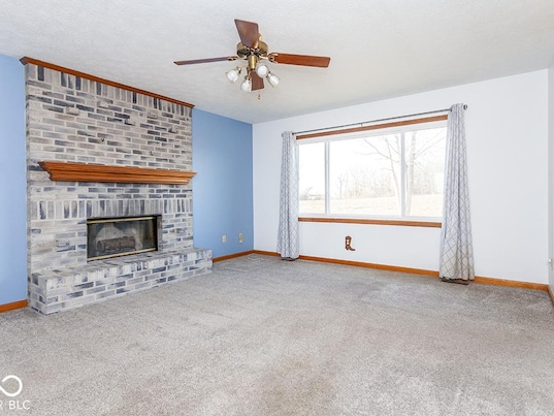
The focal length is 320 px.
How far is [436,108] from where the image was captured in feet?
13.9

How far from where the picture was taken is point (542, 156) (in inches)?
143

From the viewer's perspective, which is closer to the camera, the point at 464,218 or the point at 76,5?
the point at 76,5

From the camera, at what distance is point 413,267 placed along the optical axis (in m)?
4.51

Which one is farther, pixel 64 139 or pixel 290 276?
pixel 290 276

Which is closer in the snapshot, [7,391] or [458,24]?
[7,391]

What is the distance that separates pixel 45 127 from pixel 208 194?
2.39 metres

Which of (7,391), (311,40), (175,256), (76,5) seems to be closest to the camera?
(7,391)

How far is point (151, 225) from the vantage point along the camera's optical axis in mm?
4507

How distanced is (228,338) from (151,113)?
10.6 feet

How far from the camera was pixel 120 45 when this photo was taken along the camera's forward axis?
115 inches

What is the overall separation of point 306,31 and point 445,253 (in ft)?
10.3

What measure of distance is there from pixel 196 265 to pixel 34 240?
1.86 m

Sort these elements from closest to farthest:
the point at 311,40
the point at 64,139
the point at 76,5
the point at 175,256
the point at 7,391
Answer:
the point at 7,391 < the point at 76,5 < the point at 311,40 < the point at 64,139 < the point at 175,256

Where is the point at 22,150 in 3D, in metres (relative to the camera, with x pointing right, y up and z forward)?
(-2.59, 0.59, 3.28)

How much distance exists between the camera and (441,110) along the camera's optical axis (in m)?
4.21

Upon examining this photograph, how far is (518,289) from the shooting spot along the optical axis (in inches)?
145

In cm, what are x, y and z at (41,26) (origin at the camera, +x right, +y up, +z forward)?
(-190, 147, 260)

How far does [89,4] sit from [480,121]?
167 inches

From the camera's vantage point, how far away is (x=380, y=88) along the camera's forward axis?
13.5 ft

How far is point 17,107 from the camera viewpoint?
10.6ft

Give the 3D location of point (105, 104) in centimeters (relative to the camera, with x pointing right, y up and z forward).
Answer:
(-206, 124, 386)

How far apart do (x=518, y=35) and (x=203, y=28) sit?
107 inches
